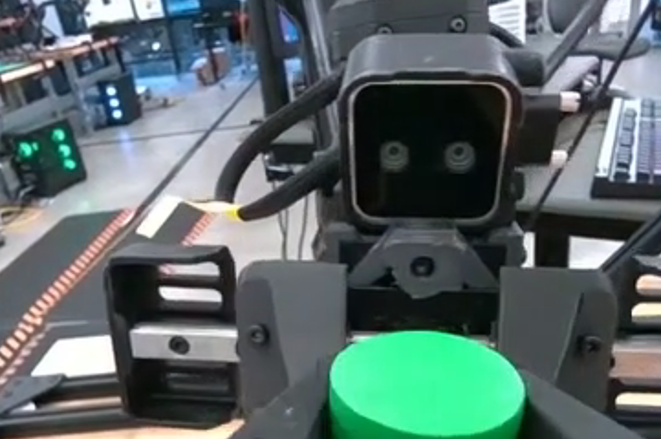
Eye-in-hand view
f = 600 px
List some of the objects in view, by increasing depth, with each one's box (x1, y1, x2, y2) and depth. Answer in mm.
- black computer tower: [5, 119, 88, 198]; 4309 mm
- black computer tower: [97, 73, 143, 126]; 5367 mm

